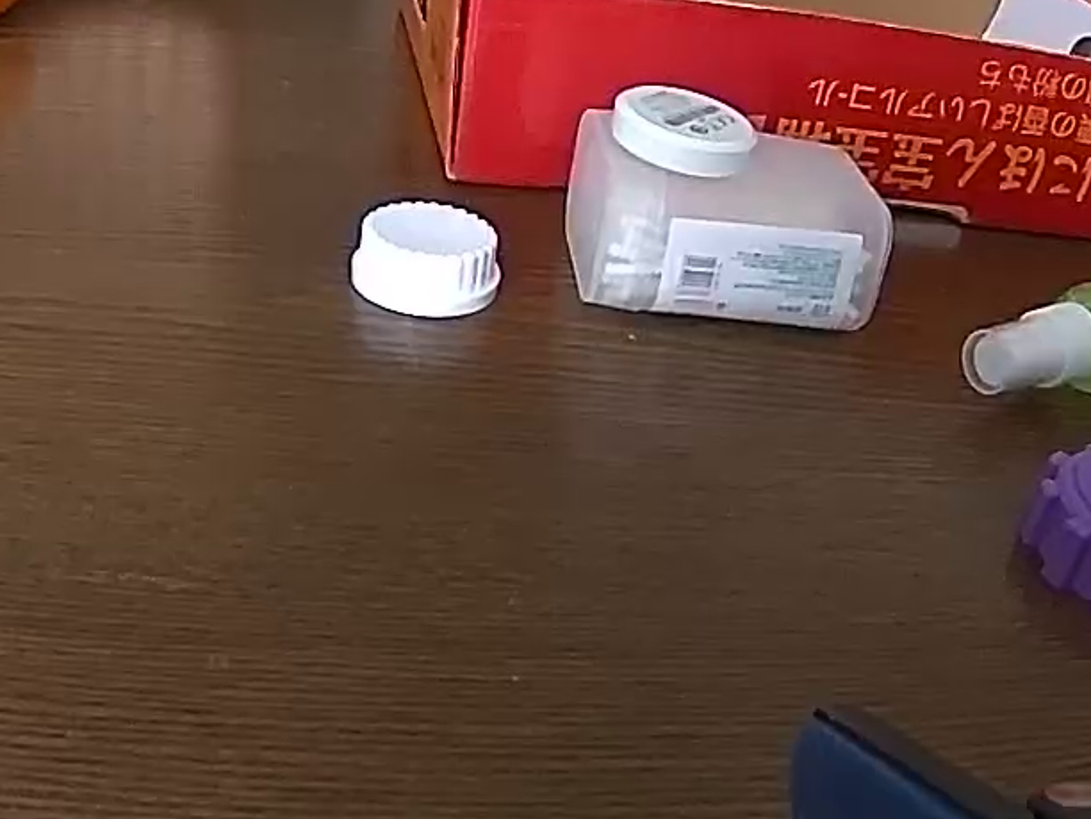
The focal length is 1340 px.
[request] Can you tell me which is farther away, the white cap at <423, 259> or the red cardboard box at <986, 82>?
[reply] red cardboard box
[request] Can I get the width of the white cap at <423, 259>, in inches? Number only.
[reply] 1.5
